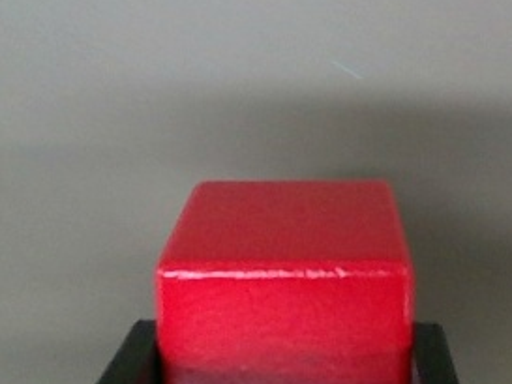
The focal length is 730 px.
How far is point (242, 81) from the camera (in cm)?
28.7
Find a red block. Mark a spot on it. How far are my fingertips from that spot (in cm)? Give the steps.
Where the fingertips would meet: at (286, 361), depth ~ 16.4 cm
Red block: at (282, 276), depth ~ 14.5 cm
Ahead = object depth - fingertip depth = 14.5 - 16.4 = -1.9 cm
Right of the fingertips ~ 0.0 cm
Down from the fingertips ~ -2.4 cm
Straight-line distance = sqrt(ahead**2 + right**2 + down**2) = sqrt((-1.9)**2 + 0.0**2 + (-2.4)**2) = 3.1 cm
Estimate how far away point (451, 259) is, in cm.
29.9
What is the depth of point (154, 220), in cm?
29.4
